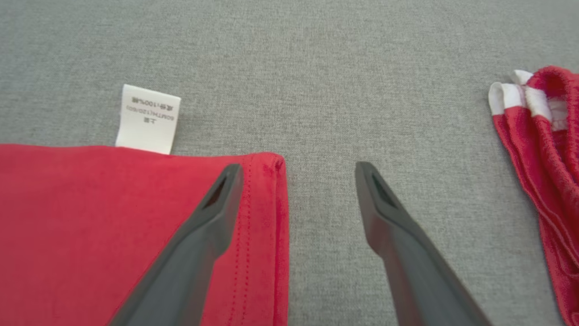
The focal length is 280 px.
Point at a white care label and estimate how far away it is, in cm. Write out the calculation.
Location: (150, 108)
Edges: (142, 149), (152, 90)
Size in the image = √((152 − 142)² + (149 − 90)²) = 60 px
True size ≈ 3.1 cm
Depth = focal length × true size ÷ size in the image = 280 × 3.1 ÷ 60 = 14.5 cm
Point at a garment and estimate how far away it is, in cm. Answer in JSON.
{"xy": [572, 118], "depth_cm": 14.4}
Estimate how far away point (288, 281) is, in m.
0.126
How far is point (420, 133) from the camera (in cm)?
16.5
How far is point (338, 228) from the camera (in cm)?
13.8
